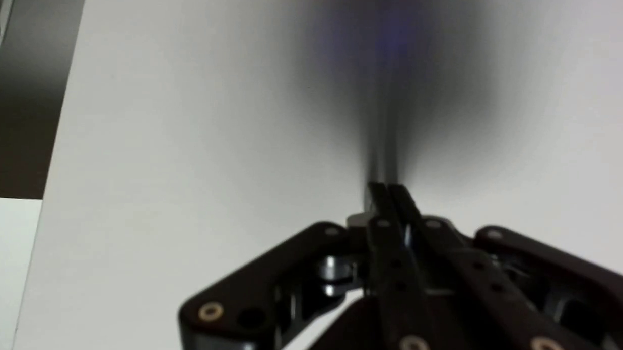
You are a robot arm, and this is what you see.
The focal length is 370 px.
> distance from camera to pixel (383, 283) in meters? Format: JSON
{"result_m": 0.089}
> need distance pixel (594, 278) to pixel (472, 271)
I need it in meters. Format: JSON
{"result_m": 0.034}
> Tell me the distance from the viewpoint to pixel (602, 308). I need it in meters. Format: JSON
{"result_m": 0.094}
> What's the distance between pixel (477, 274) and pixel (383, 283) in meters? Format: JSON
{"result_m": 0.025}
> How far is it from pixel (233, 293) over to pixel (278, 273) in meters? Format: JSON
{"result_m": 0.013}
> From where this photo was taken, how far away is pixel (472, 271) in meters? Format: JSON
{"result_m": 0.094}
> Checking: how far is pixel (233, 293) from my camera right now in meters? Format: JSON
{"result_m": 0.091}
